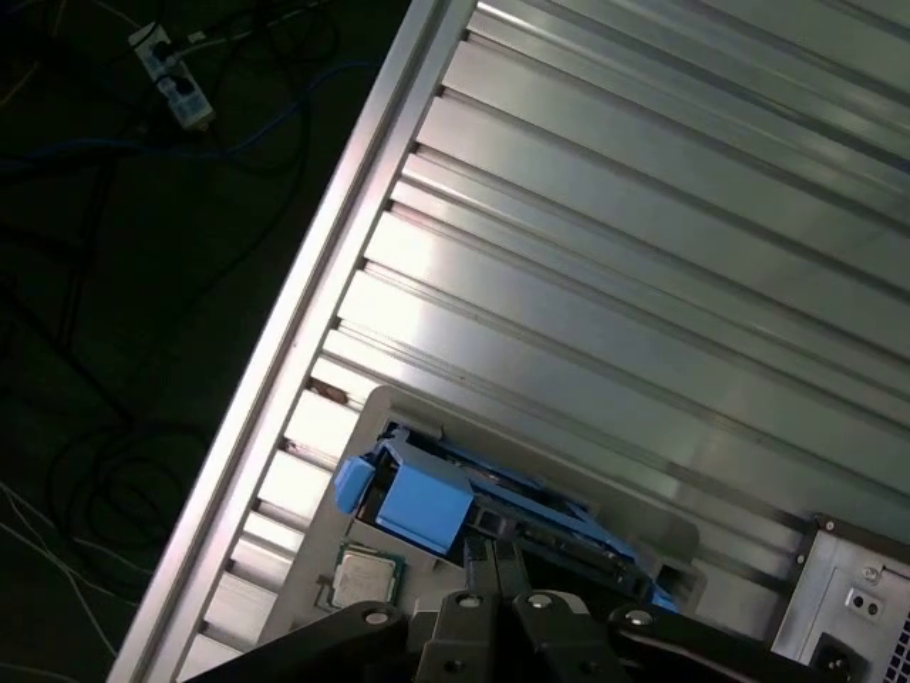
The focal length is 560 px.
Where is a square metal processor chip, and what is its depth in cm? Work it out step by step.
Pixel: (367, 572)
Endpoints: (334, 573), (395, 588)
Apparent size = √((395 − 334)² + (588 − 573)²) = 63 px
Actual size ≈ 3.5 cm
Depth = focal length × actual size / apparent size = 560 × 3.5 / 63 = 31.1 cm
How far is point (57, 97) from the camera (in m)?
1.121
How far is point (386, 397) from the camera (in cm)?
33.4
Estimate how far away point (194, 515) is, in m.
0.334
